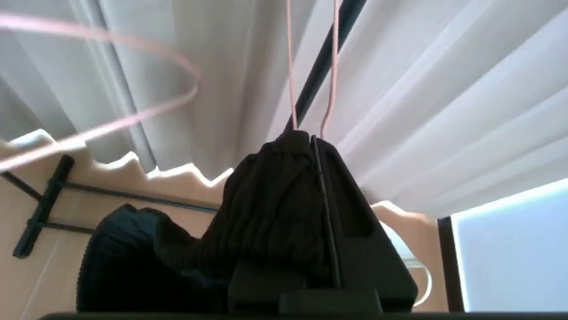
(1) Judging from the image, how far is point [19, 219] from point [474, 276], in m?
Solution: ~1.883 m
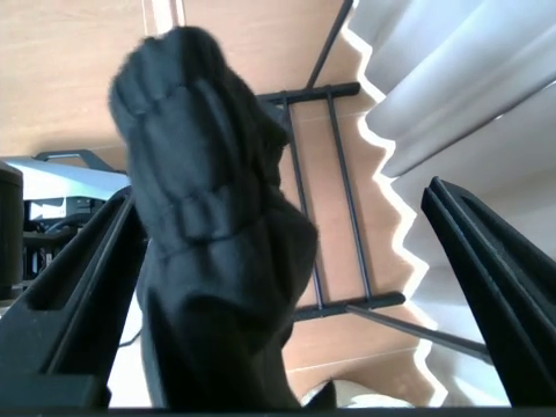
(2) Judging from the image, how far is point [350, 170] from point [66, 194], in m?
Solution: ~0.944 m
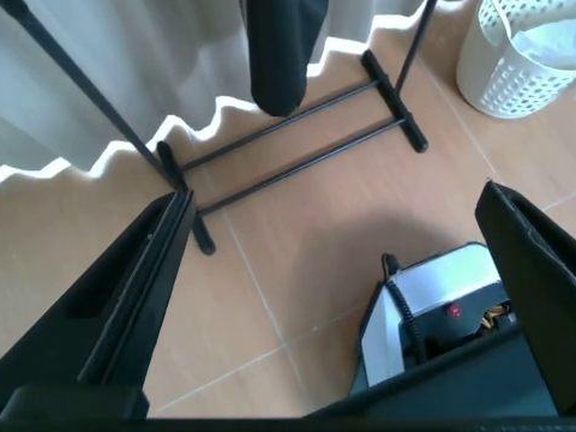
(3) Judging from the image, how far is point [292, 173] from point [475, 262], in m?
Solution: ~0.647 m
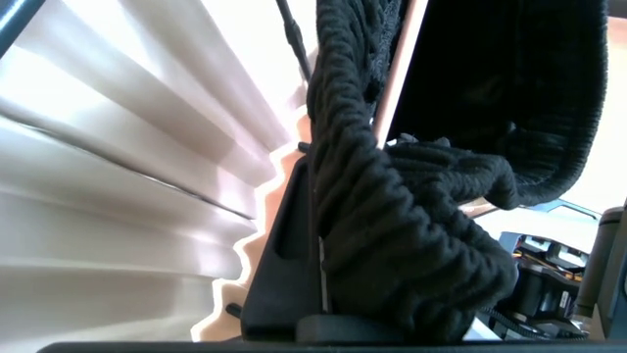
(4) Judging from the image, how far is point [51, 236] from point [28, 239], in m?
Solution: ~0.037 m
